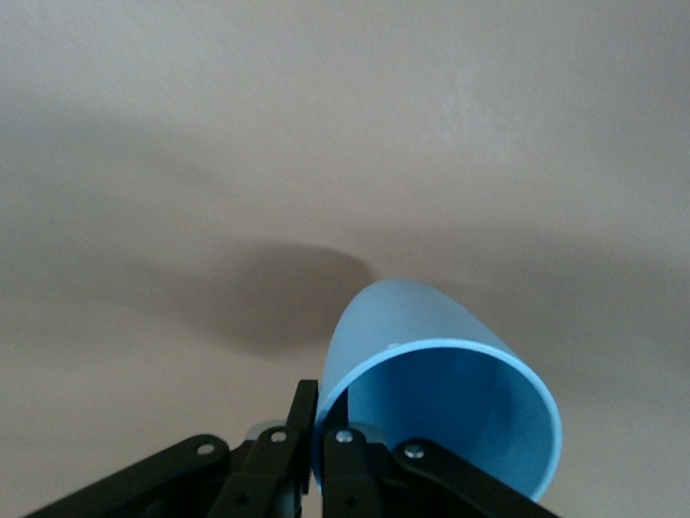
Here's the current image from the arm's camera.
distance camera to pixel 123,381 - 28.2 centimetres
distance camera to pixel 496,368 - 16.7 centimetres
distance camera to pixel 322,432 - 12.7 centimetres
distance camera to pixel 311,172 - 25.0 centimetres
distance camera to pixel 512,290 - 28.6 centimetres
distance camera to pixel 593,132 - 25.7 centimetres
